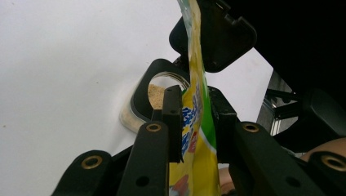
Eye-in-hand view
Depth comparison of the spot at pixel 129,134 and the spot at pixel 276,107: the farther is the spot at pixel 276,107.
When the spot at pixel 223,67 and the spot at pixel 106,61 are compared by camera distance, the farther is the spot at pixel 106,61.
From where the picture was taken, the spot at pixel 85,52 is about 24.9 centimeters away.
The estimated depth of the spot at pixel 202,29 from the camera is 17.4 centimeters.
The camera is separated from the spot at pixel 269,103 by 137.3 centimeters.
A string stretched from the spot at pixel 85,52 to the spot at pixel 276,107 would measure 150.6 centimeters.
